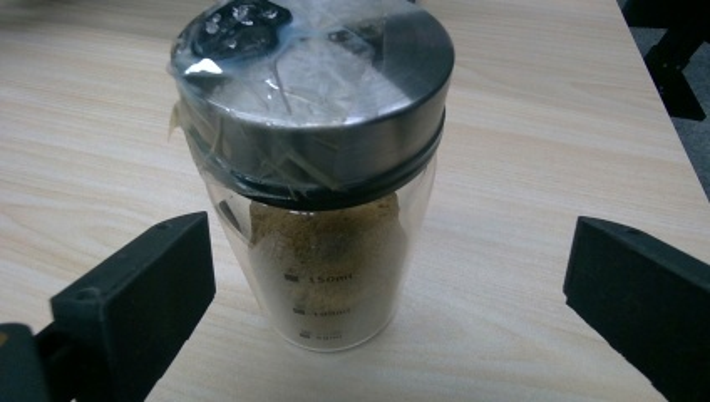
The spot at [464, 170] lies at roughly 16.7 centimeters from the camera.
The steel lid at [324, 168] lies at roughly 5.0 centimeters from the camera.
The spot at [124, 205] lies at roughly 15.6 centimeters from the camera.
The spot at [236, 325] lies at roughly 12.4 centimeters from the camera.
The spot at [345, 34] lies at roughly 5.9 centimeters from the camera.
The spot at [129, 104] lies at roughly 19.9 centimeters from the camera.
